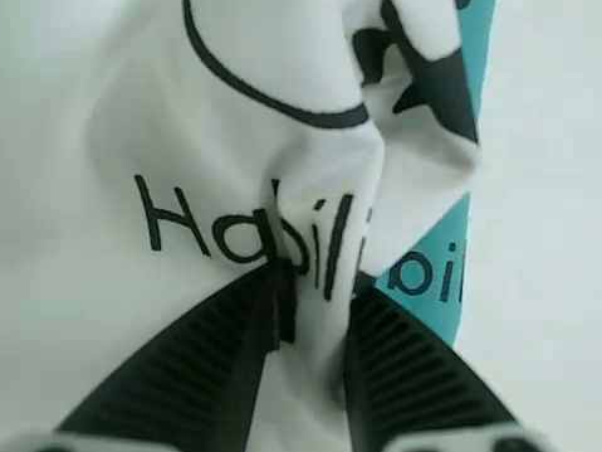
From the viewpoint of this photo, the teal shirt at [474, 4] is one hundred fifty-four millimetres away.
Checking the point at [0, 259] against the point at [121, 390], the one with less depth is the point at [121, 390].
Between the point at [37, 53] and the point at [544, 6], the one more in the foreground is the point at [37, 53].
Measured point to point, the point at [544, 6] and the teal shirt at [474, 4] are thirty-one millimetres apart.
